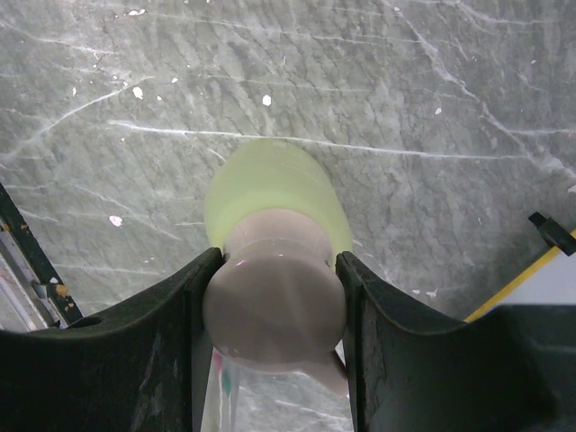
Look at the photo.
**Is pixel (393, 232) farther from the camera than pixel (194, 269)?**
yes

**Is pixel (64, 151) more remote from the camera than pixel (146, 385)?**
yes

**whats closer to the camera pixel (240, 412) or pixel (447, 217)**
pixel (447, 217)

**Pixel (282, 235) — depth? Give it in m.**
0.123

